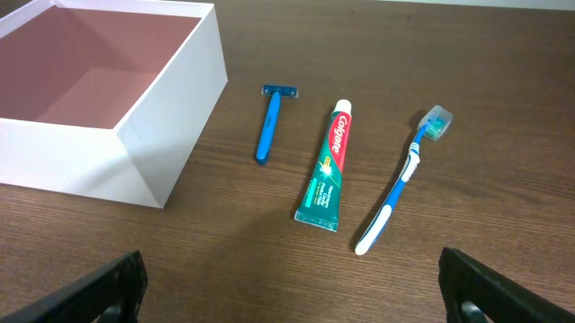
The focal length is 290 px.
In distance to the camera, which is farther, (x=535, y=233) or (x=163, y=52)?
(x=163, y=52)

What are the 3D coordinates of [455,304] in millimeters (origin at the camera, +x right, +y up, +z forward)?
(50, -43, 86)

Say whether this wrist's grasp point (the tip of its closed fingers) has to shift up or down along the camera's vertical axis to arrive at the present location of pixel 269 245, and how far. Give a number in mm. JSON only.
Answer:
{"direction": "down", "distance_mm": 31}

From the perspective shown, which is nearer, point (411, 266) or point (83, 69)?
point (411, 266)

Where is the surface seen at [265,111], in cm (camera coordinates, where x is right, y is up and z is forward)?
(-2.2, 5.5, 32.8)

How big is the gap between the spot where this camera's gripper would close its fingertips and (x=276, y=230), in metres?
0.141

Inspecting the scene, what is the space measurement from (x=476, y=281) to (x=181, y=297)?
18.7 centimetres

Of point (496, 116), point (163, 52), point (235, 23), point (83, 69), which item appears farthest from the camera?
point (235, 23)

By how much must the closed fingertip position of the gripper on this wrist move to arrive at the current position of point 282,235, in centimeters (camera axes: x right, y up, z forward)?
(-0.2, -2.5, 13.6)

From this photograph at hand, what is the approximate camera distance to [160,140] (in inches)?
9.10

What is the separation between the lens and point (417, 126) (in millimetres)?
311

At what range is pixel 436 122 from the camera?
11.63 inches

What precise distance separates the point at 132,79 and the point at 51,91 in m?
0.087

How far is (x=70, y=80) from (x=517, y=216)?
0.493m

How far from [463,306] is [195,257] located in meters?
0.185

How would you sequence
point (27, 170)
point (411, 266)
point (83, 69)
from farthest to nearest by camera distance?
point (83, 69) → point (27, 170) → point (411, 266)

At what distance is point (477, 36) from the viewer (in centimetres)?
43.5

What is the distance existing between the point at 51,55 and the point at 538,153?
1.731 feet

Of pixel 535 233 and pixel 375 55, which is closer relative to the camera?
pixel 535 233

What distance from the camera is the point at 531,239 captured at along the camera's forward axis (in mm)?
226

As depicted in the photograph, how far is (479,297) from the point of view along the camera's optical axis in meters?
0.075

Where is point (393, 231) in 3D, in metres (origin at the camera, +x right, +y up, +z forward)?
(0.087, -0.056, 0.232)

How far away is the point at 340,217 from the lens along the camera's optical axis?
0.241 metres

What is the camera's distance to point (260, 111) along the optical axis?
328 millimetres

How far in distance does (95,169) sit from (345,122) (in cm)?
21.6

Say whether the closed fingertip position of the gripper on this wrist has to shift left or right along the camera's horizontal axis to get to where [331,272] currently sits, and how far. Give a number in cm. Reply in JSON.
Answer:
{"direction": "right", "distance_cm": 3.4}

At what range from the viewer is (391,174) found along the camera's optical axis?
269mm
